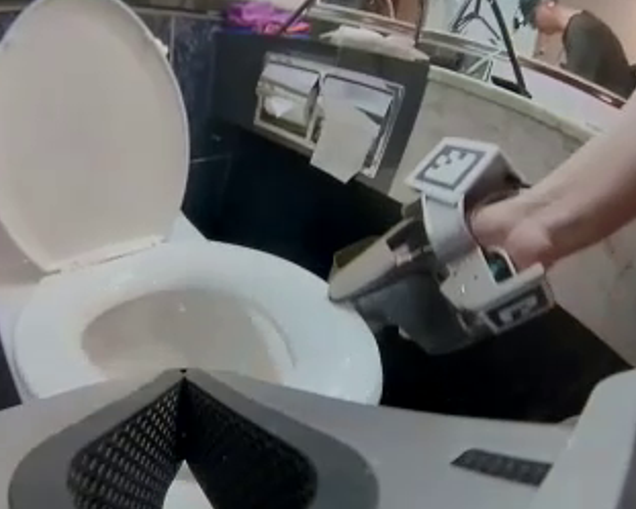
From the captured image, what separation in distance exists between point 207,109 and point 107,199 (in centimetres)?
46.6

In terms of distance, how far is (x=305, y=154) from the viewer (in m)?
0.647

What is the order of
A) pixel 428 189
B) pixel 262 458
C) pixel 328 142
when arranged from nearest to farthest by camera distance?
pixel 262 458 < pixel 428 189 < pixel 328 142

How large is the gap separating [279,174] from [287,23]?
57.7 cm

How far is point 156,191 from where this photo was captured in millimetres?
491

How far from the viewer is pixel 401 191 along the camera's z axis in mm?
566

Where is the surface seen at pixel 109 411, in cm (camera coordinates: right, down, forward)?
(-5.4, 4.8, 7.1)

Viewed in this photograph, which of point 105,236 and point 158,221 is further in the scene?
point 158,221

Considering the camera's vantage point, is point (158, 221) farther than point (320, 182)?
No

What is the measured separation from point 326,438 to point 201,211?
3.246 ft

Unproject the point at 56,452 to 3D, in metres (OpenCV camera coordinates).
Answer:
(-0.054, 0.050, 0.049)

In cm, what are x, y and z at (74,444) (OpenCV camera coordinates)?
(-5.2, 4.9, 5.3)

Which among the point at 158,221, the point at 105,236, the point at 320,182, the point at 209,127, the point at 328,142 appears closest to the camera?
the point at 105,236

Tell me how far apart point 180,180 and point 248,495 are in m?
0.542

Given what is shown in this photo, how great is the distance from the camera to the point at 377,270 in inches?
11.81

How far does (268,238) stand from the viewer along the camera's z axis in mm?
1266

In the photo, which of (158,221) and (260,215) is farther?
(260,215)

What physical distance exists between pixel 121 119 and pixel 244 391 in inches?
18.94

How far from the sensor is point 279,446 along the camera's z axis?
0.074m

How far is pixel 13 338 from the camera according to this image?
0.911ft

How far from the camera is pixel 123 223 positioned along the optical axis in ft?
1.509

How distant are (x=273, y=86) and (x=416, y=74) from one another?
0.304 meters

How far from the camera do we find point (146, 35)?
36.0 centimetres
